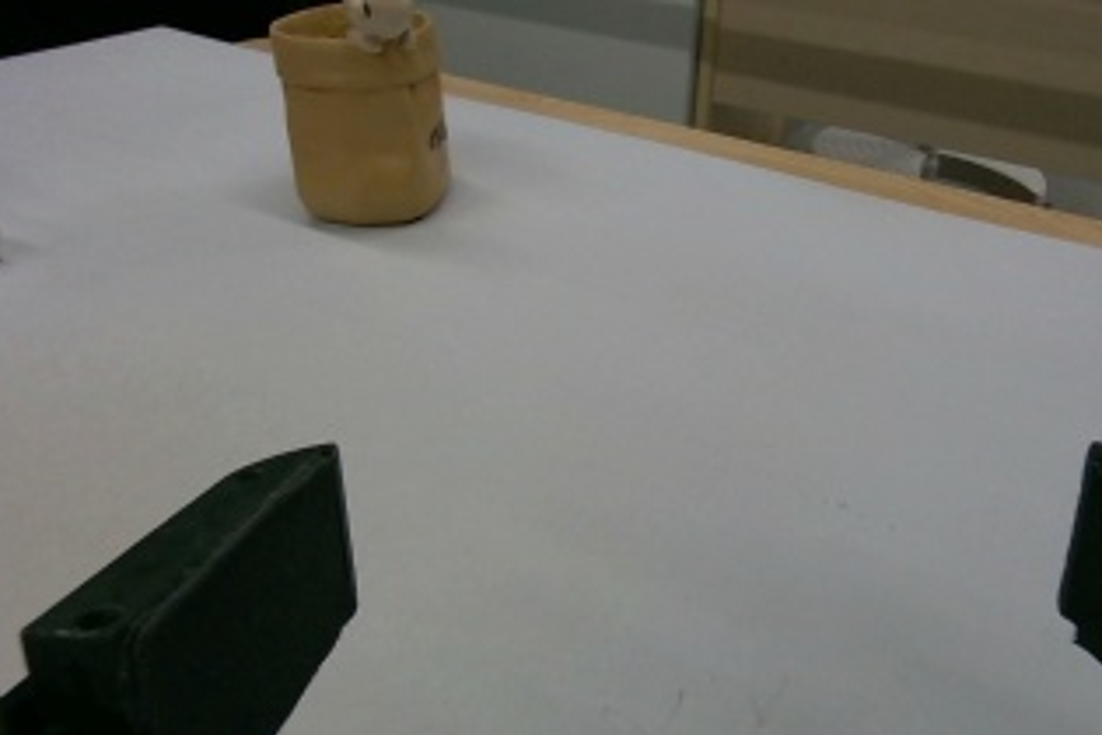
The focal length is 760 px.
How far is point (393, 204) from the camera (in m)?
0.34
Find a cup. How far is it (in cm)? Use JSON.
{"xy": [362, 113], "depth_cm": 31.5}
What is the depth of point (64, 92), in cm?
47.0
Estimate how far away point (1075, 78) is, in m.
1.18
